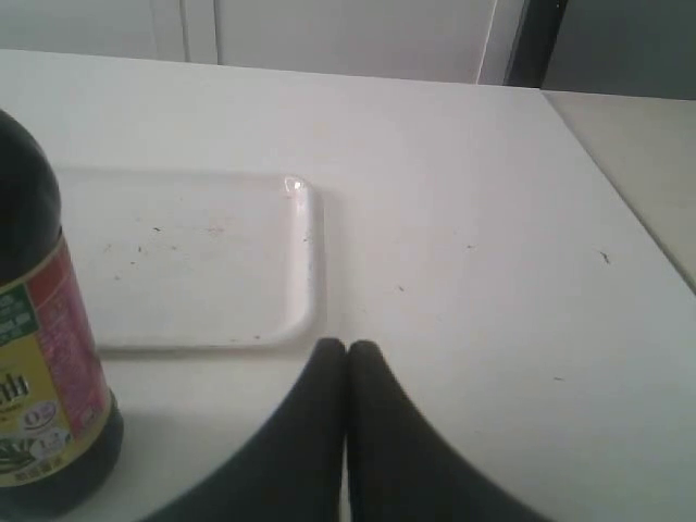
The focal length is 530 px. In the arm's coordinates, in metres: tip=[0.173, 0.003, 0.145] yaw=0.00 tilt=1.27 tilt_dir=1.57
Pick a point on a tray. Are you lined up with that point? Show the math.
Tray: at (197, 262)
Spot straight below the gripper: below the image
Offset right in the image ≈ -0.099 m
Offset up in the image ≈ 0.212 m
Image right, in the arm's axes = (cos(yaw), sin(yaw)) = (cos(0.00), sin(0.00)) = (1.000, 0.000)
Image up, in the arm's axes = (-sin(yaw), cos(yaw)) = (0.000, 1.000)
Move = offset right · image right + offset up · image up = -0.099 · (1.000, 0.000) + 0.212 · (0.000, 1.000) = (-0.099, 0.212) m
Target = tip + move = (0.173, 0.003) + (-0.099, 0.212) = (0.074, 0.215) m
Length of the move = √((-0.099)² + 0.212²) = 0.234 m
Lined up (within 0.02 m)? 0.234 ≥ 0.02, so no
